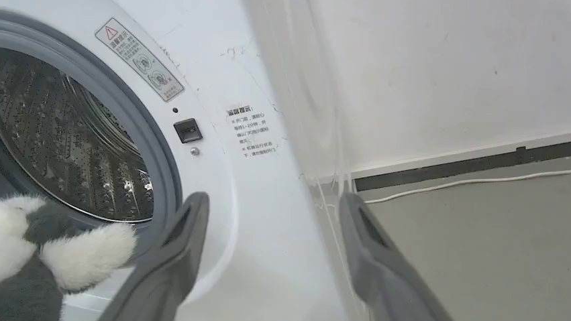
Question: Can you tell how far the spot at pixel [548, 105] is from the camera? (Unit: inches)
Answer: approximately 29.4in

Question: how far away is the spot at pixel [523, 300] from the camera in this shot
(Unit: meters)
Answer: approximately 0.549m

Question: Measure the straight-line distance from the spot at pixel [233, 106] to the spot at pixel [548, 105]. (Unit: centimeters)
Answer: approximately 78.5cm

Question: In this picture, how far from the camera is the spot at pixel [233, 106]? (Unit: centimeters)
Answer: approximately 26.8cm

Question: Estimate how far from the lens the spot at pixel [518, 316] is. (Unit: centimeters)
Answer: approximately 52.9cm

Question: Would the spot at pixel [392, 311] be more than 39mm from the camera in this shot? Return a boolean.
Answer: true

